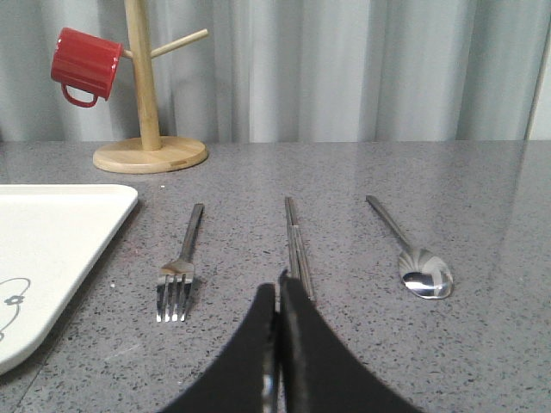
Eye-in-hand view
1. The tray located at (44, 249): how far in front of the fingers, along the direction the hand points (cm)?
21.1 cm
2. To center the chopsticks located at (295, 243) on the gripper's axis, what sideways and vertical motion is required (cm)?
right 1.5 cm, down 9.4 cm
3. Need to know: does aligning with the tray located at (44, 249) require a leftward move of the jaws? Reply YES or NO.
YES
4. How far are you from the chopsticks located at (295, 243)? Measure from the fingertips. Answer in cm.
24.5 cm
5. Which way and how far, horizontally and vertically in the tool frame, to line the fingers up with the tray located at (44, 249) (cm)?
left 19.0 cm, down 9.2 cm
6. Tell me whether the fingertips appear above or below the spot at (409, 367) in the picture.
above
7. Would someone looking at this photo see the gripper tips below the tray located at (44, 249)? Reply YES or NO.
YES
